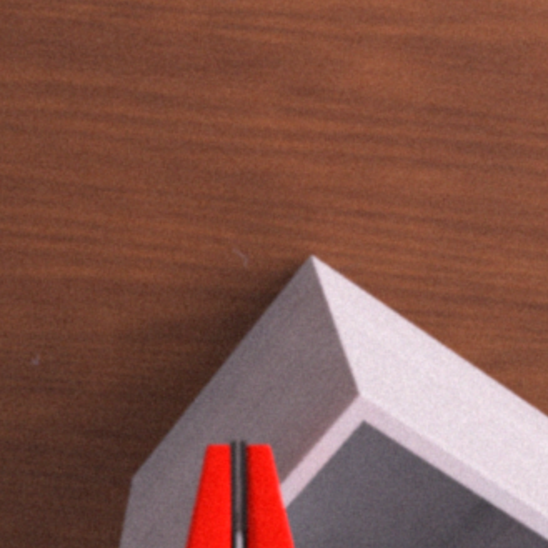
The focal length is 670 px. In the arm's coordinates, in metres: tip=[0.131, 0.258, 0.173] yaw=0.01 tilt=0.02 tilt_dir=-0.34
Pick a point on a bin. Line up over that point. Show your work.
Bin: at (373, 482)
Going straight down, the gripper lands at: (232, 294)
Error right in the picture ≈ 0.046 m
Error up in the picture ≈ -0.065 m
Picture right, in the arm's axes = (cos(yaw), sin(yaw)) = (cos(0.01), sin(0.01)) = (1.000, 0.010)
Picture up, in the arm's axes = (-sin(yaw), cos(yaw)) = (-0.010, 1.000)
Move = error right * picture right + error up * picture up = 0.046 * (1.000, 0.010) + (-0.065) * (-0.010, 1.000) = (0.047, -0.065) m
New position = tip + move = (0.131, 0.258) + (0.047, -0.065) = (0.178, 0.193) m
Distance to move = sqrt(0.047^2 + (-0.065)^2) = 0.080 m
Lined up before the move (within 0.02 m)? 0.080 >= 0.02, so no
